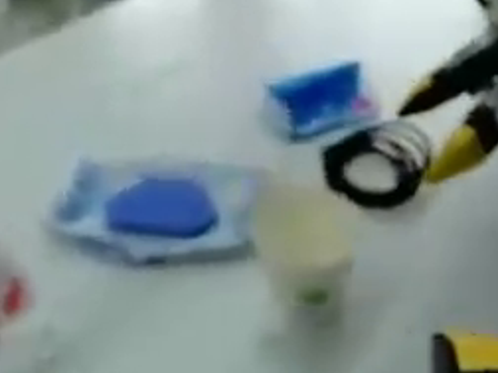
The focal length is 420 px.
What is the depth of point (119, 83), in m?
0.682
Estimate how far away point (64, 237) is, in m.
0.403
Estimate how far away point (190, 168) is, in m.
0.440
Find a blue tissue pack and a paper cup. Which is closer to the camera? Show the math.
Blue tissue pack: at (311, 105), depth ≈ 50.2 cm
Paper cup: at (301, 223), depth ≈ 27.3 cm
Comparison: 27.3 < 50.2
Closer: paper cup
